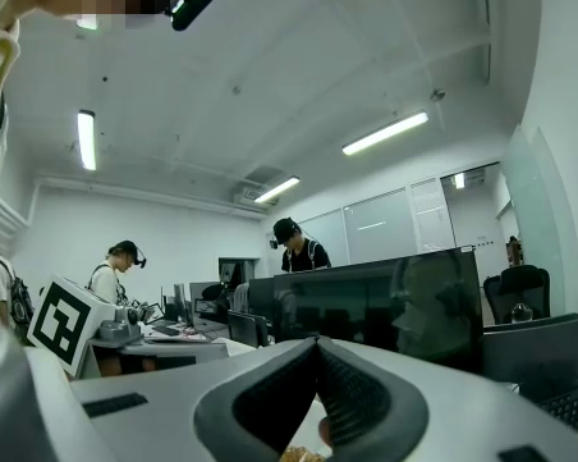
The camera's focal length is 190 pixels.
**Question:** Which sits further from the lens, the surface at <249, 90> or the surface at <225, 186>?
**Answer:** The surface at <225, 186> sits farther back.

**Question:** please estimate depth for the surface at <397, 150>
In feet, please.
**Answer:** Depth: 9.0ft.

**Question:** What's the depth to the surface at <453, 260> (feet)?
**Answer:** Its depth is about 1.0ft.

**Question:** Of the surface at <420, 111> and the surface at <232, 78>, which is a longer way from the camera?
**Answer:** The surface at <232, 78> sits farther back.

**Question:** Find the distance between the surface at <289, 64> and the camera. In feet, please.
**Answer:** 6.5ft, roughly.

